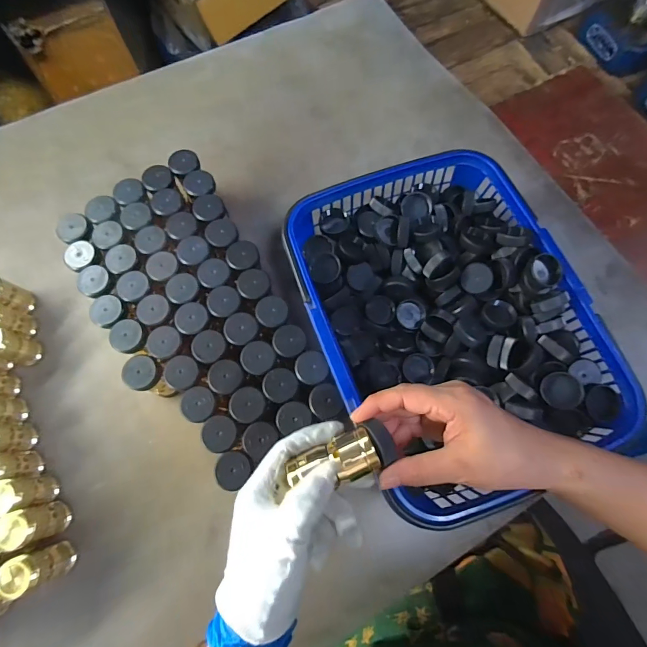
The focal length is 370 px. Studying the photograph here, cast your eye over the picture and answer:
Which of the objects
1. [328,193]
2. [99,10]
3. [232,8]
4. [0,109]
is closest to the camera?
[328,193]

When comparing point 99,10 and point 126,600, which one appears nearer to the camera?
point 126,600

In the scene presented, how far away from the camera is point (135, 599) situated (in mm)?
371

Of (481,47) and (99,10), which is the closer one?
(481,47)

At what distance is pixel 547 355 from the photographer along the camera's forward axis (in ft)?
1.171

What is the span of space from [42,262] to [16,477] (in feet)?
0.849

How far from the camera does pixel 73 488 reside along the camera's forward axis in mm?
401

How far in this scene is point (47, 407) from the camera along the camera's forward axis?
1.401 feet

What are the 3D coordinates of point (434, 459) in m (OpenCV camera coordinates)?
(0.075, 0.091, 0.248)

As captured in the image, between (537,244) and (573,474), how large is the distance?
0.817ft

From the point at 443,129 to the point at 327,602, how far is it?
0.610 metres

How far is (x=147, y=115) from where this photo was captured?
52.0 cm

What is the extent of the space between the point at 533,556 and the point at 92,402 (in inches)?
20.38

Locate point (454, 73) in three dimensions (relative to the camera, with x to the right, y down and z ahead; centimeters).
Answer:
(21.6, -40.9, 59.7)

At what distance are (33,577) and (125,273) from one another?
0.935ft

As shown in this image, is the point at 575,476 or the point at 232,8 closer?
the point at 575,476

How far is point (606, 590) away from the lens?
0.509 m

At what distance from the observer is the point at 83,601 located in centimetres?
36.9

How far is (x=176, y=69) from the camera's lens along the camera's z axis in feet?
1.775

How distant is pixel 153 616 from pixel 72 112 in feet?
2.084

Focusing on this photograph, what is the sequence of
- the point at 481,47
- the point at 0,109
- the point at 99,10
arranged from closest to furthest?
the point at 481,47 → the point at 99,10 → the point at 0,109

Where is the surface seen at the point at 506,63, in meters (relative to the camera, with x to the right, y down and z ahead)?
(0.304, -0.433, 0.605)

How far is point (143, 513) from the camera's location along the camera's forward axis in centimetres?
39.6
